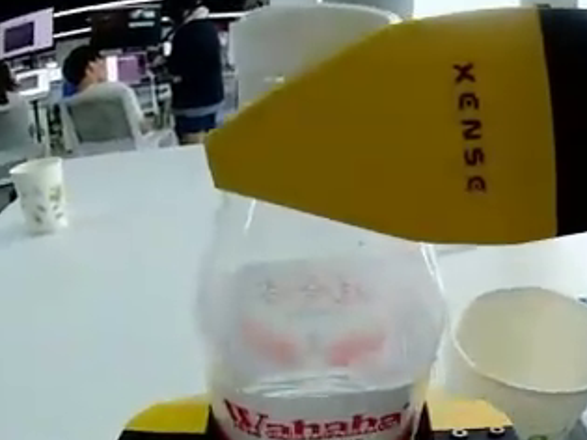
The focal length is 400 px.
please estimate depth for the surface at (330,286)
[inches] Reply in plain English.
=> Close to 3.2 in.
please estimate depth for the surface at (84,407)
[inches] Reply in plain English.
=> Close to 7.3 in.
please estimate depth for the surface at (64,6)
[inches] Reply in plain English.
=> Close to 165.5 in.
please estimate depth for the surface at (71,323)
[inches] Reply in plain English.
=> Close to 10.2 in.
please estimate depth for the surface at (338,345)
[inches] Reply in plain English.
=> Close to 3.0 in.
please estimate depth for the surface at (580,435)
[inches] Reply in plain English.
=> Close to 5.4 in.
